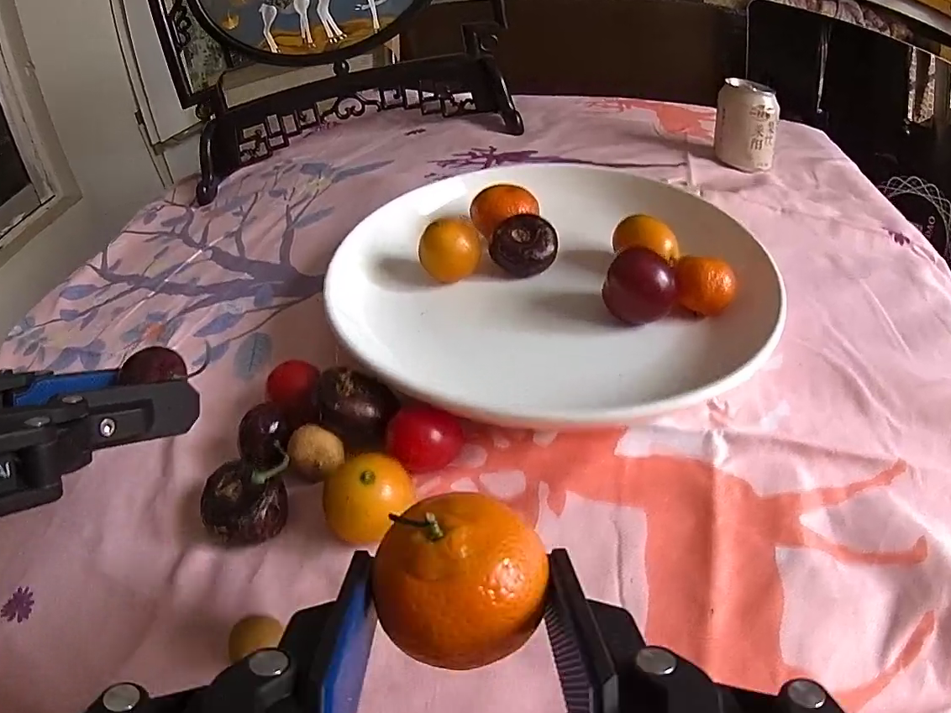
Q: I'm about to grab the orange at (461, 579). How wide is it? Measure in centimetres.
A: about 3.7 centimetres
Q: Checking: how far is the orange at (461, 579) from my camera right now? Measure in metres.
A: about 0.099 metres
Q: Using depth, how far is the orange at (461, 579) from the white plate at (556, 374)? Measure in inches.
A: about 6.4 inches
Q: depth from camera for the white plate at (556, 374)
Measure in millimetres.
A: about 245 millimetres
